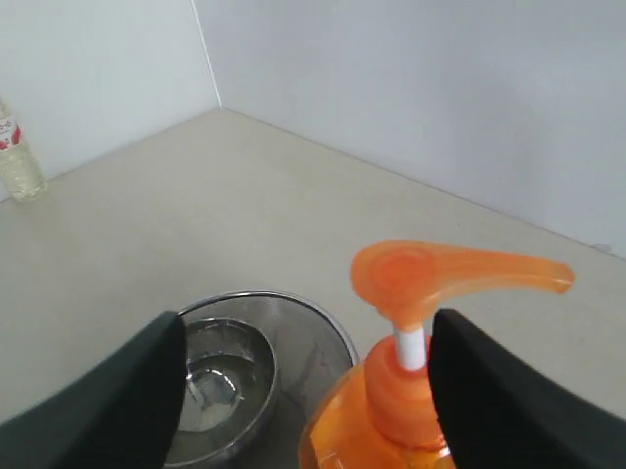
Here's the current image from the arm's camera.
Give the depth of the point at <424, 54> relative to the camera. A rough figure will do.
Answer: 0.61 m
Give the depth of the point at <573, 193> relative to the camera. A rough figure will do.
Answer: 0.55 m
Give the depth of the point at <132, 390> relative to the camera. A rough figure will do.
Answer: 0.08 m
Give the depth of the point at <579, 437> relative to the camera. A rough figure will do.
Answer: 0.07 m
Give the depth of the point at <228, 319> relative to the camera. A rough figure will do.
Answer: 0.45 m
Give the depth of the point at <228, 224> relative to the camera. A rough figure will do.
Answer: 0.72 m
